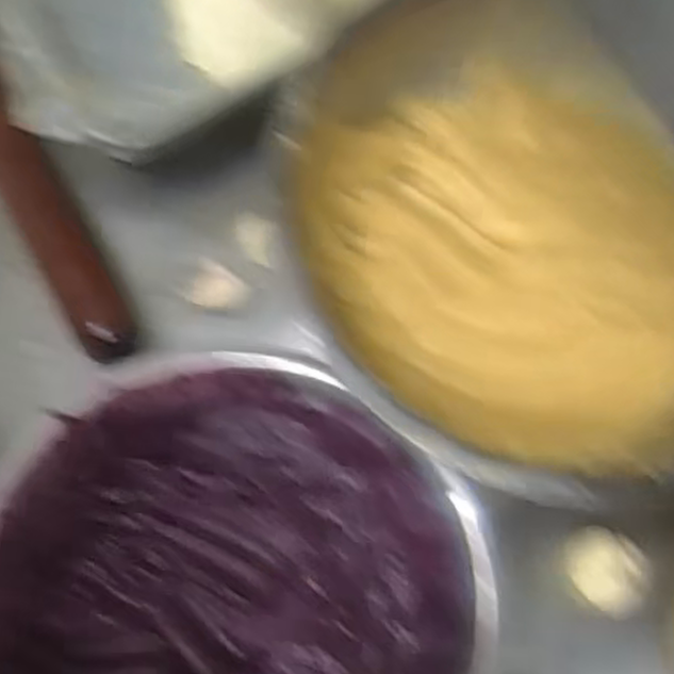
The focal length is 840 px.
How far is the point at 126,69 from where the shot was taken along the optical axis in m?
0.57

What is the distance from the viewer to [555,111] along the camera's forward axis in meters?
0.58

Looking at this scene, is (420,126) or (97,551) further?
(420,126)

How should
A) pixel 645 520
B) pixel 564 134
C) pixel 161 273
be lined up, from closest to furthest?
pixel 645 520 → pixel 161 273 → pixel 564 134

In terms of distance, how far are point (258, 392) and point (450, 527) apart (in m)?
0.12

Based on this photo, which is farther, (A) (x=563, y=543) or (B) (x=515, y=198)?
(B) (x=515, y=198)

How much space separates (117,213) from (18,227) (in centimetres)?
6.7

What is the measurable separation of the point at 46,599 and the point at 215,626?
0.09 meters

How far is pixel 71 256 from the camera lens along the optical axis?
504mm

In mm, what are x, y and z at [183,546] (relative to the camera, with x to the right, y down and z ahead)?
(-86, 118, 457)

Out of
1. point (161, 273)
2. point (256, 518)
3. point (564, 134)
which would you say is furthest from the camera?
point (564, 134)

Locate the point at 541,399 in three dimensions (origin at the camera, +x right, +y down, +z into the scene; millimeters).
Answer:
(121, 39, 504)

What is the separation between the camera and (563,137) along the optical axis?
580mm

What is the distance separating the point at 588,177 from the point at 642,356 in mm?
125

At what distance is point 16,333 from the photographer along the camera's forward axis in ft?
1.64

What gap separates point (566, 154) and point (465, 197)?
0.08 metres

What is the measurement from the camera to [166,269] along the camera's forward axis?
0.53 m

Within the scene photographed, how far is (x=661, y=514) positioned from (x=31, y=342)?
36.3 cm

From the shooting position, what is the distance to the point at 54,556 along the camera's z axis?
0.44m

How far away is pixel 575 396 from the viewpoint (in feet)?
1.66

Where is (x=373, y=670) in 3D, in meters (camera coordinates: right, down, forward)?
(0.020, 0.179, 0.435)

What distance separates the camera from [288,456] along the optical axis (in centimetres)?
46.7
